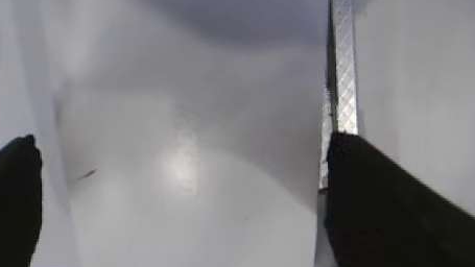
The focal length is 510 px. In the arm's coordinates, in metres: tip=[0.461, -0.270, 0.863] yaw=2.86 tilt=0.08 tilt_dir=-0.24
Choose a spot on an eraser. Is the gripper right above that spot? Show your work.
Eraser: at (181, 79)
Spot straight below the gripper: (181, 166)
Gap right in the image ≈ 0.000 m
Gap up in the image ≈ 0.023 m
Image right, in the arm's axes = (cos(yaw), sin(yaw)) = (cos(2.86), sin(2.86)) = (-0.961, 0.278)
Image up, in the arm's axes = (-sin(yaw), cos(yaw)) = (-0.278, -0.961)
Move = gap right · image right + gap up · image up = 0.000 · (-0.961, 0.278) + 0.023 · (-0.278, -0.961) = (-0.006, -0.022) m
Goal = tip + move = (0.461, -0.270) + (-0.006, -0.022) = (0.455, -0.292) m
Distance to move = √((-0.006)² + (-0.022)²) = 0.023 m
Lined up (within 0.02 m)? 0.023 ≥ 0.02, so no
